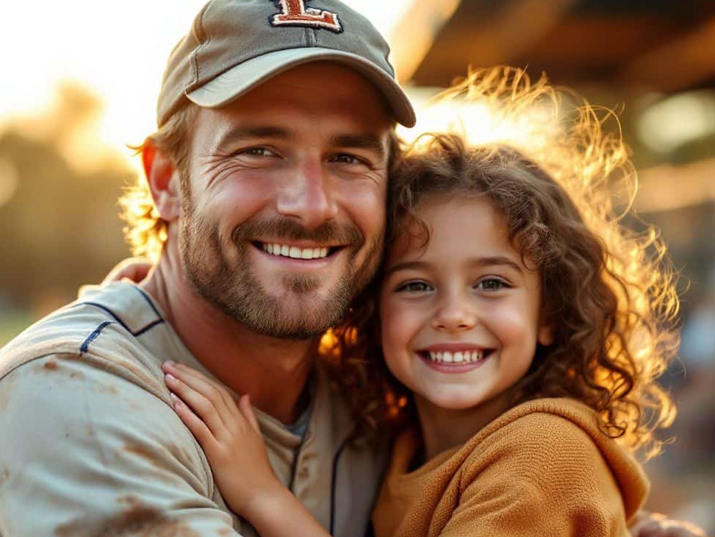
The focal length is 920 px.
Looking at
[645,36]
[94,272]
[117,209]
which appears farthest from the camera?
[94,272]

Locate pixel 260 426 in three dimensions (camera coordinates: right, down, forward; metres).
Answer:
(-0.24, 0.39, 2.27)

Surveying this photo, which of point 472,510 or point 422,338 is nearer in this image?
point 472,510

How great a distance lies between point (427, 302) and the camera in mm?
2457

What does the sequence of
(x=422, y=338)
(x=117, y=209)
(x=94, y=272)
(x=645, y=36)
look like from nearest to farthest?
(x=422, y=338) → (x=117, y=209) → (x=645, y=36) → (x=94, y=272)

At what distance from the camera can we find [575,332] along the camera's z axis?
262 centimetres

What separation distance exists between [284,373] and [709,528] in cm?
474

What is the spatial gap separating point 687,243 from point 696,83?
271 centimetres

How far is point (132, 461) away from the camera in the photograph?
1.66 m

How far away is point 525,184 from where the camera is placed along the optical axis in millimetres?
2571

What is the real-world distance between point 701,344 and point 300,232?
6.37 metres

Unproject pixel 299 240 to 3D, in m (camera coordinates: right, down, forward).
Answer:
(-0.14, -0.07, 2.23)

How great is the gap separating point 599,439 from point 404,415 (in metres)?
0.68

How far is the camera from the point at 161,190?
256 cm

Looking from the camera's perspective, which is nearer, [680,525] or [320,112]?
[320,112]

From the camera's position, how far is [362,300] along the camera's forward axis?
8.70ft

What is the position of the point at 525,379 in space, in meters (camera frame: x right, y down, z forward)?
(0.47, 0.31, 2.60)

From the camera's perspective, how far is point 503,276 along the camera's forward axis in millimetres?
2469

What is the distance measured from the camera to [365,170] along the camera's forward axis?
94.0 inches

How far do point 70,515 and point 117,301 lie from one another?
2.28 ft

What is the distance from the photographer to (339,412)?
263 centimetres

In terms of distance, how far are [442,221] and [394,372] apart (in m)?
0.43

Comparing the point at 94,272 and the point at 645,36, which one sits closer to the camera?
the point at 645,36
